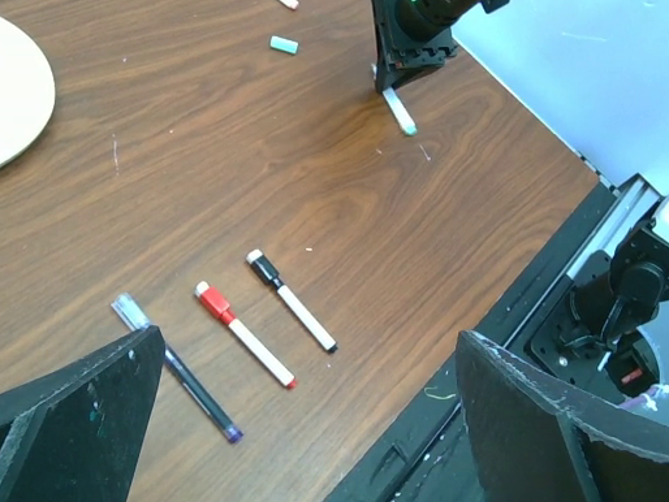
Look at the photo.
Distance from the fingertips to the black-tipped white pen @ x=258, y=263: thirty centimetres.
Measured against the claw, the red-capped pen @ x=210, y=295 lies left.
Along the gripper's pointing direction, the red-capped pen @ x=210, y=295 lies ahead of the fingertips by seventeen centimetres.
